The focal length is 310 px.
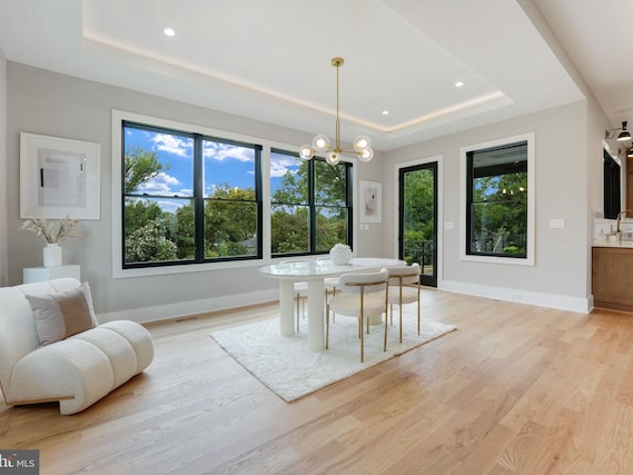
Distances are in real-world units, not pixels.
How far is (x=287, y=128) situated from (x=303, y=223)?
1579 mm

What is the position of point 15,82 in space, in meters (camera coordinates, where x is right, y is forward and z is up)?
(-2.95, 3.02, 1.51)

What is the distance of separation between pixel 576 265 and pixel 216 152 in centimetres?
515

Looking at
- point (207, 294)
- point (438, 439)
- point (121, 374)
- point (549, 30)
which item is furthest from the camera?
point (207, 294)

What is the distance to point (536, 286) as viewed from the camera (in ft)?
14.5

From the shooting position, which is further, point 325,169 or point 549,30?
point 325,169

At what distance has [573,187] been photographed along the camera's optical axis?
13.3 feet

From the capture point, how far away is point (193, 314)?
4.05m

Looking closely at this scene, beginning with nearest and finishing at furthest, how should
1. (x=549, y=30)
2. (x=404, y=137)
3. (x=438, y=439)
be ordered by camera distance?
(x=438, y=439), (x=549, y=30), (x=404, y=137)

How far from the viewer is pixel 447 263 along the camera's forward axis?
547 cm

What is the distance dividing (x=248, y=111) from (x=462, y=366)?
399 centimetres

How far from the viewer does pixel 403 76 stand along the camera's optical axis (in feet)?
12.1

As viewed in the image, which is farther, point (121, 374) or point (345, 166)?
point (345, 166)

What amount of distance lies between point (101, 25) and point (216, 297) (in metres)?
3.18

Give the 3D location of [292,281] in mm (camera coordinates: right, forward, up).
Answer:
(-260, 3261, -473)

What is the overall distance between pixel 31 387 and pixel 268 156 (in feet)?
12.3

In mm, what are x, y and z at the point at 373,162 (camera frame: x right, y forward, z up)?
(1175, 6349, 1545)

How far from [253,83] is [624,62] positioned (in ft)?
14.3

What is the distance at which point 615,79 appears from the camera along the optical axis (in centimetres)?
385

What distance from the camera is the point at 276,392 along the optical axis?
2.13 metres

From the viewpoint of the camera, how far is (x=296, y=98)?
14.4ft

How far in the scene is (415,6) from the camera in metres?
2.27
